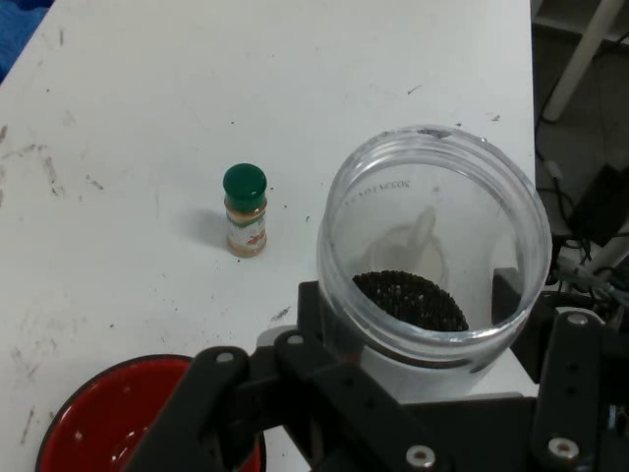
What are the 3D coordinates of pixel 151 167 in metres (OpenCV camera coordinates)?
(-0.169, -0.070, 0.615)

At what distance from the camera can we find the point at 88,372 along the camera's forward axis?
1.644 ft

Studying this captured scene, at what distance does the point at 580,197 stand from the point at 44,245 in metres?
1.148

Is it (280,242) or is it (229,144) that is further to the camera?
(229,144)

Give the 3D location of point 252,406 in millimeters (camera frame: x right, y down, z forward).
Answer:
(-14, 39, 134)

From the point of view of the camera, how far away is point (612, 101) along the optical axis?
1.498 meters

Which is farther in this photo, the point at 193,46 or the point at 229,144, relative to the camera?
the point at 193,46

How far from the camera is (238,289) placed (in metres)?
0.551

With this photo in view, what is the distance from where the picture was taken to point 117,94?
26.01 inches

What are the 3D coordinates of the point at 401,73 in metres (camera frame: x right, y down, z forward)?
(0.104, -0.196, 0.720)

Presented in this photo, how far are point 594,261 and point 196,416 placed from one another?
3.804ft

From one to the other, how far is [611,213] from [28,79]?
3.721ft

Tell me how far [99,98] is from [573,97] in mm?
1228

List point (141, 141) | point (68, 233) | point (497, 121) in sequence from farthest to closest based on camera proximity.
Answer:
point (497, 121), point (141, 141), point (68, 233)

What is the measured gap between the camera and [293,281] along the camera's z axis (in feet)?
1.839

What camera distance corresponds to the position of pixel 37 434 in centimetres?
47.2

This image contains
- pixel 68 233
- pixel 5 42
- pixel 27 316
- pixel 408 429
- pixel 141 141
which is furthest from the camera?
pixel 5 42

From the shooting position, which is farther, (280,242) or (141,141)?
(141,141)

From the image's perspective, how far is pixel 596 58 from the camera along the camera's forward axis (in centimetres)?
157.6

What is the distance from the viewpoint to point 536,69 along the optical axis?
1555 mm

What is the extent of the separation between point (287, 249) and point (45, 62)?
0.360m

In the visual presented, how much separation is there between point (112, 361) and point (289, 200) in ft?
0.748

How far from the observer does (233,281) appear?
1.821ft
